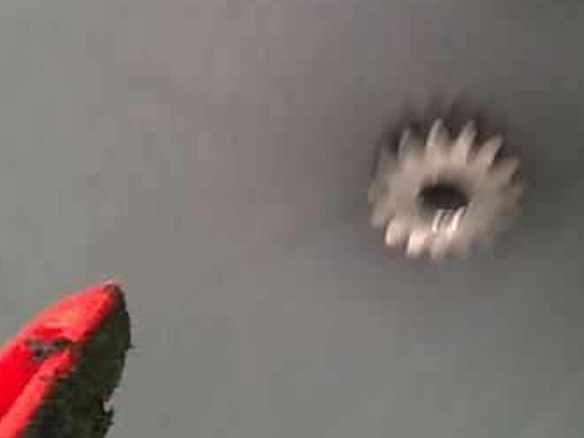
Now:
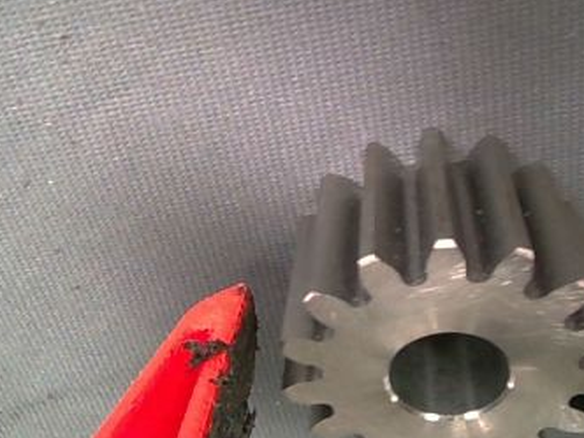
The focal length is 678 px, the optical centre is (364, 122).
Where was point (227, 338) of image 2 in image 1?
on the gripper
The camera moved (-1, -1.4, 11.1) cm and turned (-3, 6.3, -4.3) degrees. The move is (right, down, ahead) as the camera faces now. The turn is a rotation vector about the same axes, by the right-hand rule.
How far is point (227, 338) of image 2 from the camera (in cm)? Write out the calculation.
Same point in image 1: it moves with the camera, so can't triangulate
Estimated depth ~ 8.0 cm
